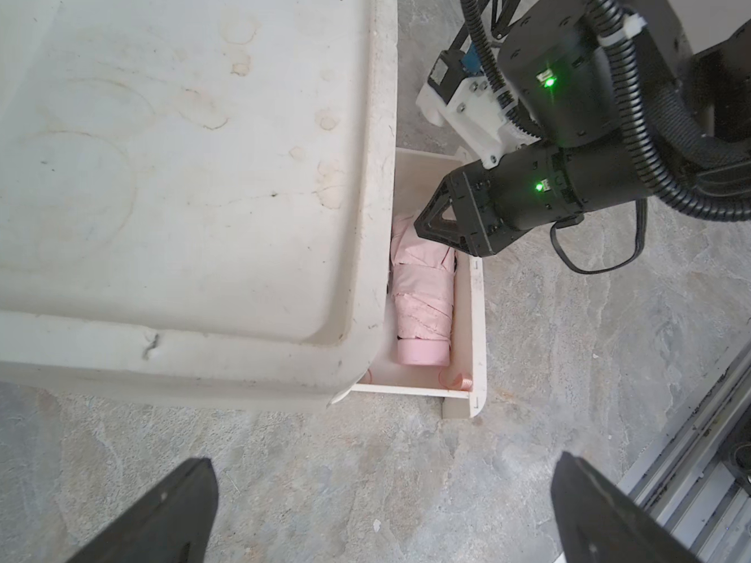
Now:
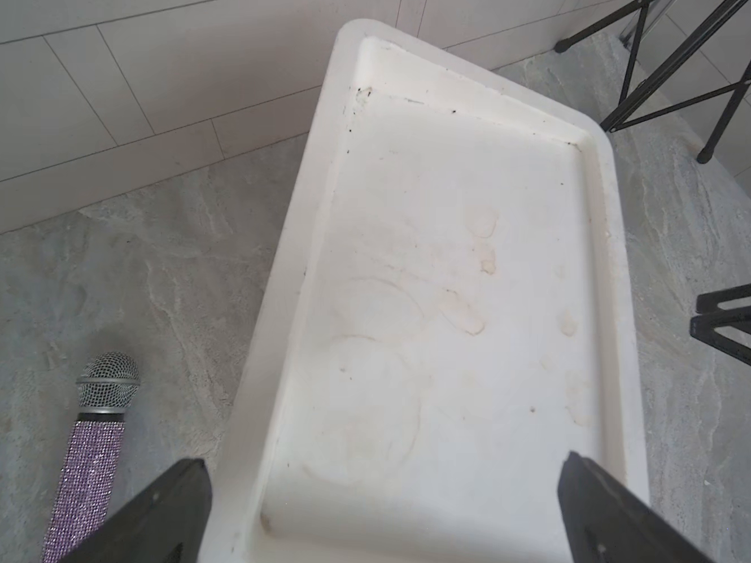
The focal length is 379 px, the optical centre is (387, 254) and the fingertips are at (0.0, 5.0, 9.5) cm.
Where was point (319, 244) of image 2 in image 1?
[34, 48]
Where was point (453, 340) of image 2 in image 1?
[187, 134]
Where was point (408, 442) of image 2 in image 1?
[115, 226]
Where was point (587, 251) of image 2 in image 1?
[361, 57]
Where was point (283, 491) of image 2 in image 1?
out of view
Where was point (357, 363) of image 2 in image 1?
[64, 156]
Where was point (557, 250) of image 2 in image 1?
[326, 56]
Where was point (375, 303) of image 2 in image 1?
[96, 102]
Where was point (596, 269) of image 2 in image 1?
[367, 70]
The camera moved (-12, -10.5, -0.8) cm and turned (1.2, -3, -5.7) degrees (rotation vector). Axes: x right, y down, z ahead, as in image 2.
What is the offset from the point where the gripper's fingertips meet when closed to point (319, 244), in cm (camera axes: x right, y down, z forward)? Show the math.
In image 1: (34, 48)
Lens distortion: small
With the camera's turn undone = (34, 48) rotated by (-1.2, 3, 5.7) degrees = (93, 36)
Shift in x = 93 − 319 = -226 px
Pixels from centre = 93 − 387 = -294 px
Depth = (focal length × move right − pixels from centre × move ahead) / shift = (379 × (-12) − (-294) × (-0.8)) / (-226) = (-4548 − 235.2) / (-226) = -4783.2 / (-226) = 21.2 cm
Right of the camera = (x − centre x) × depth / focal length = (319 − 387) × 21.2 / 379 = -3.8 cm
Down from the camera = (y − centre y) × depth / focal length = (244 − 254) × 21.2 / 379 = -0.6 cm
From the fingertips = (right, down, depth) − fingertips = (-3.8, -0.6, 21.2) − (0.0, 5.0, 9.5) = (-3.8, -5.6, 11.7) cm
Is that point where the fingertips would close? no
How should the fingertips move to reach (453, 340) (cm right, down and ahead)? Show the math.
In image 1: (187, 134)
Lens distortion: small
With the camera's turn undone = (187, 134) rotated by (-1.2, 3, 5.7) degrees = (225, 128)
Shift in x = 225 − 453 = -228 px
Pixels from centre = 225 − 387 = -162 px
Depth = (focal length × move right − pixels from centre × move ahead) / shift = (379 × (-12) − (-162) × (-0.8)) / (-228) = (-4548 − 129.6) / (-228) = -4677.6 / (-228) = 20.5 cm
Right of the camera ≈ 3.6 cm
Down from the camera ≈ 4.4 cm
From the fingertips = (right, down, depth) − fingertips = (3.6, 4.4, 20.5) − (0.0, 5.0, 9.5) = (3.6, -0.6, 11.0) cm
Is that point where the fingertips would close? no
